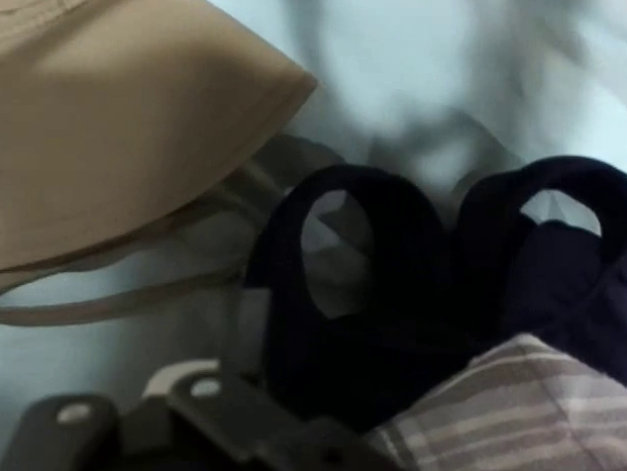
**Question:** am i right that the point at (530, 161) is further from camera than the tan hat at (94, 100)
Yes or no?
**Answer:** Yes

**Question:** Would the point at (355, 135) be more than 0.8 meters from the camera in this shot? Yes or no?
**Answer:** No

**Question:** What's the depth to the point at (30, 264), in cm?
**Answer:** Around 25.8 centimeters.

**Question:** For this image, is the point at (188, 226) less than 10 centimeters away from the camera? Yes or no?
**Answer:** No

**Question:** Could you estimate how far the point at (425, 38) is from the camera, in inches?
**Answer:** Looks like 13.0 inches.

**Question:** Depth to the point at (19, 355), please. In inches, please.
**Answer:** Looks like 10.2 inches.

